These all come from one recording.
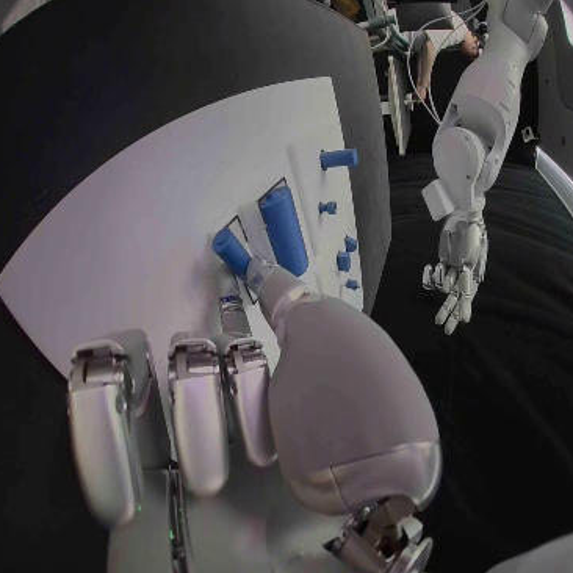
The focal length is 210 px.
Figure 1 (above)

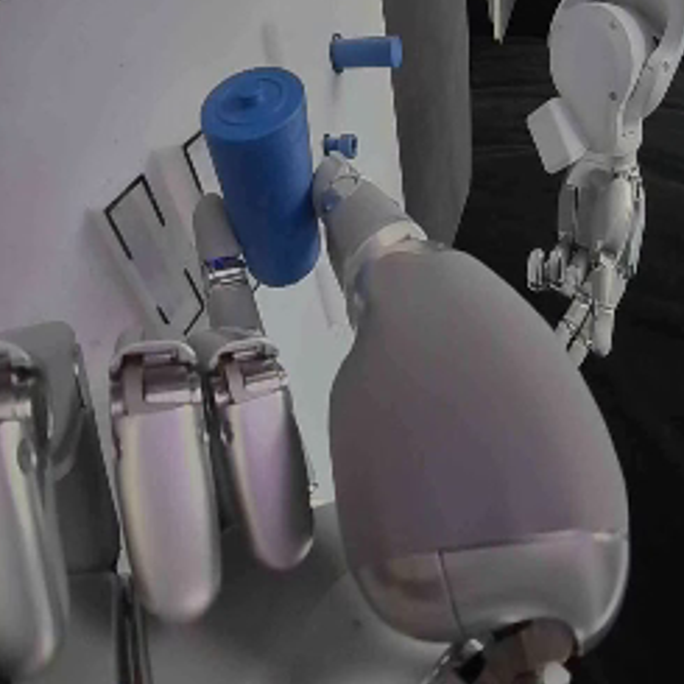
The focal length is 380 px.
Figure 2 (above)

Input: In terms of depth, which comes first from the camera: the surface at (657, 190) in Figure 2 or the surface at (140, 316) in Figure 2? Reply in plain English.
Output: Between the surface at (657, 190) in Figure 2 and the surface at (140, 316) in Figure 2, the lens is nearest to the surface at (140, 316) in Figure 2.
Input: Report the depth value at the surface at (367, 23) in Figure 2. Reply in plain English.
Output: Relative to the camera, the surface at (367, 23) in Figure 2 sits at a depth of 0.247 metres.
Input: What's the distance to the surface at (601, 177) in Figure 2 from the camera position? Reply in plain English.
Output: The distance between the lens and the surface at (601, 177) in Figure 2 is 0.294 metres.
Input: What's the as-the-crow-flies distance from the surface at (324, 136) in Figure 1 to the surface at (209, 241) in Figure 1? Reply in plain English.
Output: As the crow flies, the surface at (324, 136) in Figure 1 to the surface at (209, 241) in Figure 1 is 0.206 metres.
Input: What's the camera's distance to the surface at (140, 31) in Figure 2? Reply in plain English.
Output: Judging by eye, the surface at (140, 31) in Figure 2 is 0.109 metres from the camera.
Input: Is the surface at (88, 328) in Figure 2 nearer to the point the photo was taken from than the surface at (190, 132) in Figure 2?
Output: Yes
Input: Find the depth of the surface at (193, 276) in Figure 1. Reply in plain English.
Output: Seen from the camera, the surface at (193, 276) in Figure 1 lies at a depth of 0.133 metres.
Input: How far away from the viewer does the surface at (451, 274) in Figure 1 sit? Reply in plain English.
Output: Looking through the camera, the surface at (451, 274) in Figure 1 is about 0.311 metres away.
